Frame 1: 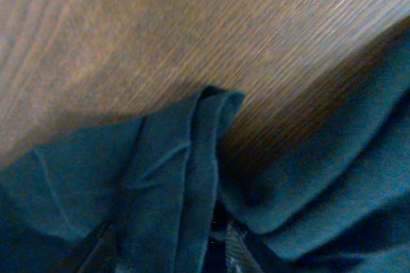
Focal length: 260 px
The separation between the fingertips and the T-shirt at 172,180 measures 1.9 cm.
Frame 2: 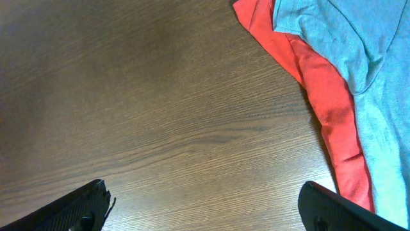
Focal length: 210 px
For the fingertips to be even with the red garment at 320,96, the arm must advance 14.2 cm.
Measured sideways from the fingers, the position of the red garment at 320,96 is 12.7 cm to the right.
